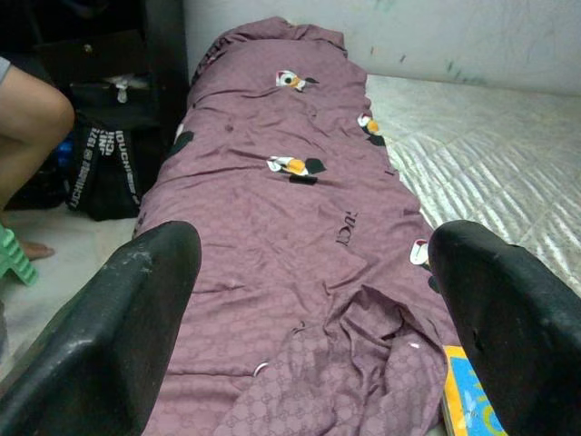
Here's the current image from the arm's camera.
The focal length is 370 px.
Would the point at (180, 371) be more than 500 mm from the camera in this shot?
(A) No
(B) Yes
A
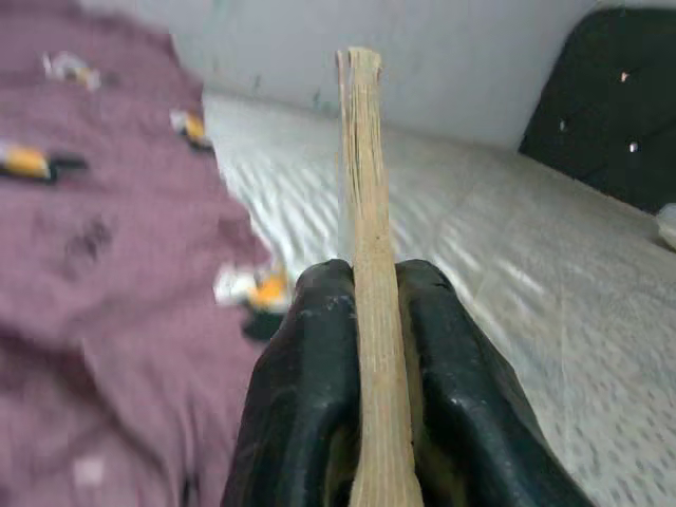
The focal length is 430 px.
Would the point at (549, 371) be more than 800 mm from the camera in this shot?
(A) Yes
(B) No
B
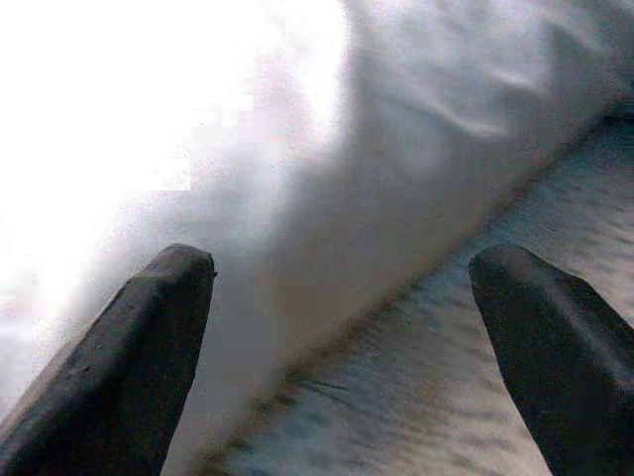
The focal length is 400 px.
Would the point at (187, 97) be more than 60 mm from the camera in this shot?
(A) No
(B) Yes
B
